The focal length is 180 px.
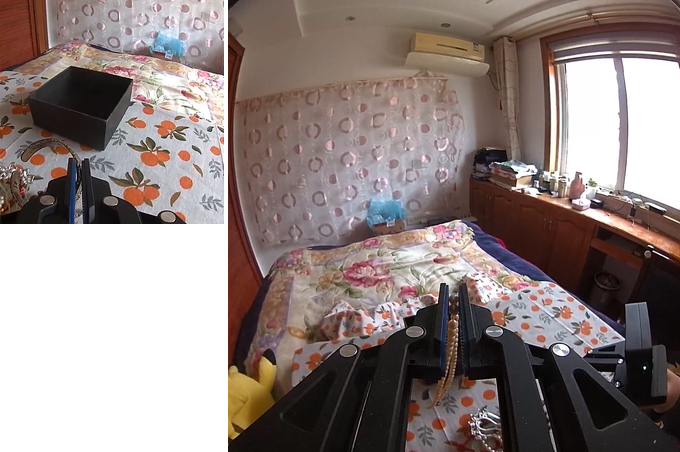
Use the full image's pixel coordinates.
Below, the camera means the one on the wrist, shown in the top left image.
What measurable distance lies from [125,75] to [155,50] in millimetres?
883

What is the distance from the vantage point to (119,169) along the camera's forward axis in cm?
23.3

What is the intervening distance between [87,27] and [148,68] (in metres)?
1.182

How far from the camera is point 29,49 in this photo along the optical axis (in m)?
1.231

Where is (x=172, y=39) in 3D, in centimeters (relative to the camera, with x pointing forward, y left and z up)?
(183.8, -69.7, 78.9)

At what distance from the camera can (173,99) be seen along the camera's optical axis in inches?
37.08

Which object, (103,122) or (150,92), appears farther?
(150,92)

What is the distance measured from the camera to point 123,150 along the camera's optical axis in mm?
261

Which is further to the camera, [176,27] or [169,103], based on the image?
[176,27]

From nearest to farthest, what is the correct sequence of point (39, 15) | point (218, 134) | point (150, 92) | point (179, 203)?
point (179, 203), point (218, 134), point (150, 92), point (39, 15)

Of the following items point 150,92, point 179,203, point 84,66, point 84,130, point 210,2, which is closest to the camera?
point 179,203

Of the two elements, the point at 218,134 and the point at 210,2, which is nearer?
the point at 218,134

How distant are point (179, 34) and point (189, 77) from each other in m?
0.893

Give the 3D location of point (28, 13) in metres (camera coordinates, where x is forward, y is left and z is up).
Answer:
(1.099, 0.573, 0.736)

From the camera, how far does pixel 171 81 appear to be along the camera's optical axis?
112.5 centimetres

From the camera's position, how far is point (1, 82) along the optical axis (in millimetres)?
399

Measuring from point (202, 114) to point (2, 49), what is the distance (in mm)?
1227

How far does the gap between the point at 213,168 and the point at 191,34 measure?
191.7 cm

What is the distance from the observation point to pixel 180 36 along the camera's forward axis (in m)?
1.822

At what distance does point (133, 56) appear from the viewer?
1.384m

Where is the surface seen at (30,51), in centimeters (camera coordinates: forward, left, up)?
(125.5, 60.5, 47.1)

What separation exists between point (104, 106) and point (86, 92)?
0.158 feet

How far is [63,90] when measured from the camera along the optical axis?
0.336 metres
